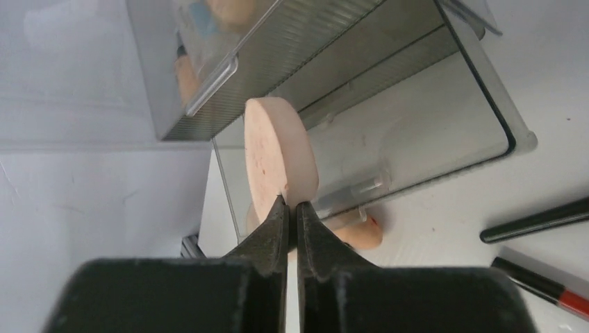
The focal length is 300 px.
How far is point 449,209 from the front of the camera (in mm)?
235

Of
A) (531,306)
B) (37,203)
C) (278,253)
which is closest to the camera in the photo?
(278,253)

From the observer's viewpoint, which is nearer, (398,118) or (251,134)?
(251,134)

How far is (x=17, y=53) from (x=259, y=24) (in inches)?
16.49

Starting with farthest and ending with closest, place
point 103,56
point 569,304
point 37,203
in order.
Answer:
1. point 37,203
2. point 103,56
3. point 569,304

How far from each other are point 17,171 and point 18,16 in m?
0.213

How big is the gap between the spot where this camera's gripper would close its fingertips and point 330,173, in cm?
18.3

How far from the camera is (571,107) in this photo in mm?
178

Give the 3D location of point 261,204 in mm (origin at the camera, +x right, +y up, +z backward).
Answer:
(-19, -20, -163)

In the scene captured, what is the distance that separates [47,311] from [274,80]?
2.113 ft

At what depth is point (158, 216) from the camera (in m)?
0.607

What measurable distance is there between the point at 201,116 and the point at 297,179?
149 mm

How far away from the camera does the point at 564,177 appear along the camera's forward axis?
0.598ft

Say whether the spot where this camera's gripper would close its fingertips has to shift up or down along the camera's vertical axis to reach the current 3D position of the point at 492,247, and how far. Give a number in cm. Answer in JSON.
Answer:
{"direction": "down", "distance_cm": 4.1}

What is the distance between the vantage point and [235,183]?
1.005 ft

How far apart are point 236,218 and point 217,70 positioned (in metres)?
0.161

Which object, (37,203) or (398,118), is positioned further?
(37,203)

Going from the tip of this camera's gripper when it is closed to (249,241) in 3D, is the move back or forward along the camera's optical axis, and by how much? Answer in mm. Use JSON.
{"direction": "back", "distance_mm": 61}

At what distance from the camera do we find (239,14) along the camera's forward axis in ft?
0.649

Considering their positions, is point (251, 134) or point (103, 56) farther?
point (103, 56)

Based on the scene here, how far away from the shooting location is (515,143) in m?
0.123

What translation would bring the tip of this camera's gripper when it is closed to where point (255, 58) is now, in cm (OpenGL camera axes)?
(-2.3, 7.9, -2.3)

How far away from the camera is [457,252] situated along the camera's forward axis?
23.2 centimetres

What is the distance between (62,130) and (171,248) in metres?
0.332

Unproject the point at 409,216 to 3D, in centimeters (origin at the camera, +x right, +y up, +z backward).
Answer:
(9.8, -4.3, -26.1)

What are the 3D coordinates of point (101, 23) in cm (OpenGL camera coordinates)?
(-27.6, 20.1, -41.7)

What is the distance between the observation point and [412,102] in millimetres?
253
